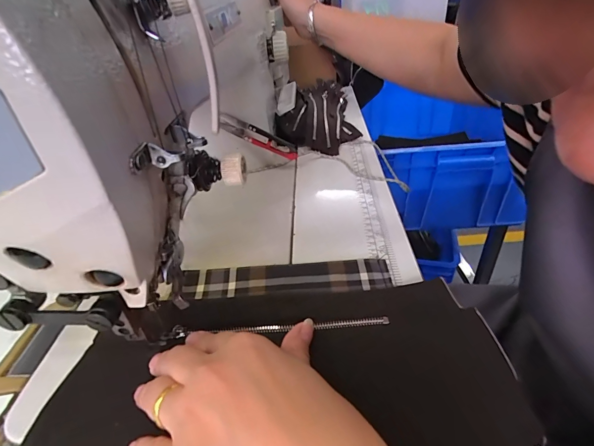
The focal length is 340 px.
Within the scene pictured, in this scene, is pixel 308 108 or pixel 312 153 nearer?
pixel 312 153

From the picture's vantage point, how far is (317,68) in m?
0.740

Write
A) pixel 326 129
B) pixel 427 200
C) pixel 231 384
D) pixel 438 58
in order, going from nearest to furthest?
pixel 231 384
pixel 438 58
pixel 326 129
pixel 427 200

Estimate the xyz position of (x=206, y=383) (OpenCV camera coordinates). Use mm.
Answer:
(-42, 75, 161)

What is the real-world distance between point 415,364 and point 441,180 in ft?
1.645

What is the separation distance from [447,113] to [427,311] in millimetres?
986

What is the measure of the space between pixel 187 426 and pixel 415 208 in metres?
0.632

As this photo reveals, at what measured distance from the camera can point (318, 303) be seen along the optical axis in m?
0.270

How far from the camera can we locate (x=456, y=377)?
0.218m

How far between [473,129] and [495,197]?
0.864 feet

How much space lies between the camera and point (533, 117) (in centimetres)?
28.2

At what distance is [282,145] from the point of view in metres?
0.446

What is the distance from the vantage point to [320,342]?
0.818ft

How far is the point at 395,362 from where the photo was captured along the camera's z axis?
234mm

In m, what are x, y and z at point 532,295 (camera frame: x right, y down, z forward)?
(0.186, 0.057, 0.270)

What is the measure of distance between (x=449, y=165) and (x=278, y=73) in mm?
353

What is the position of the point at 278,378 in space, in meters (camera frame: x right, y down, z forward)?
(-0.009, 0.074, 0.164)

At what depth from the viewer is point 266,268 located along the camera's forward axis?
0.303 metres

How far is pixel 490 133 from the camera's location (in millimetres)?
825

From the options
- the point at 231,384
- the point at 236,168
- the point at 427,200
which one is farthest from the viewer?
the point at 427,200

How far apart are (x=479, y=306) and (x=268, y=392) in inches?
15.90

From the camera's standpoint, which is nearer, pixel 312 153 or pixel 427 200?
pixel 312 153

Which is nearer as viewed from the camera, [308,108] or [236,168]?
[236,168]
